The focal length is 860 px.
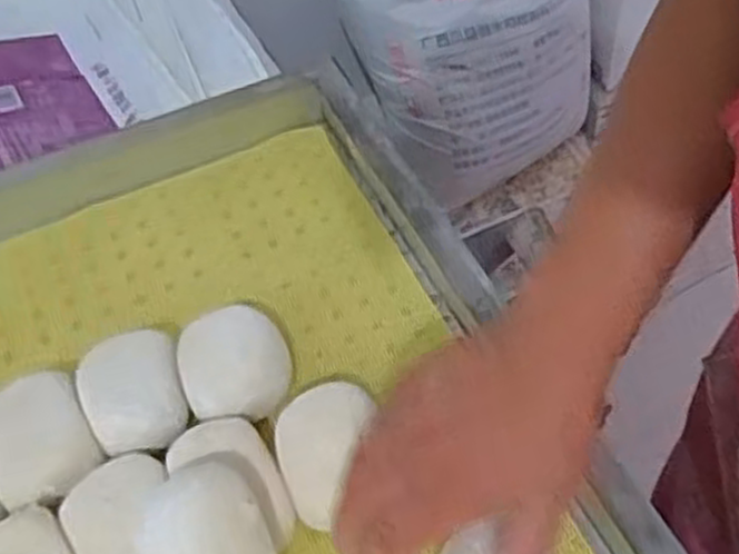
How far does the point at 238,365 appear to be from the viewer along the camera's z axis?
533 mm

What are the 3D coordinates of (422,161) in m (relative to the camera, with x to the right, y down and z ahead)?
(0.095, -0.204, 1.503)

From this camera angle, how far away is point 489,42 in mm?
1336

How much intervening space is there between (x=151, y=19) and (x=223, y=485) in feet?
2.735

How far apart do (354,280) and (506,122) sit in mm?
880

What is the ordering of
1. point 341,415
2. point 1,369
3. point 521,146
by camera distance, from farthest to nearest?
point 521,146
point 1,369
point 341,415

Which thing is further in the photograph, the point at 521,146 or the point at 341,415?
the point at 521,146

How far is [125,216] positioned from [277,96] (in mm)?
140

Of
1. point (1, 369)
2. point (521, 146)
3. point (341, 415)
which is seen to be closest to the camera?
point (341, 415)

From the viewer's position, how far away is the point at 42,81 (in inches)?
43.50

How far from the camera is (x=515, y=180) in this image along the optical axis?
5.143 feet

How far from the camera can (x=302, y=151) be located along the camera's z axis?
68.0 cm

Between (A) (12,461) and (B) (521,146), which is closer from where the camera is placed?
(A) (12,461)

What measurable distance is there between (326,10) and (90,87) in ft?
1.647

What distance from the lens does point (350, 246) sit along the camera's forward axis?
62.4cm

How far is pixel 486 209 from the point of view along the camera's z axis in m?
1.539

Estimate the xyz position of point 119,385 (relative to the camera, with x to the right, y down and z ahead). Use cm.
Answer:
(-13.6, 5.7, 52.4)

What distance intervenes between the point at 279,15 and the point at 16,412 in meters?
1.053

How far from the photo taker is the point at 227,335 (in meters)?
0.547

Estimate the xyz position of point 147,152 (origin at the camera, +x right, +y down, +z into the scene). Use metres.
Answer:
(-0.159, -0.093, 0.653)

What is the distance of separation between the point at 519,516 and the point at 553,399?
0.052 m

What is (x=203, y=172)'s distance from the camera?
67.2 cm

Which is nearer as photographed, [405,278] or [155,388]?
[155,388]
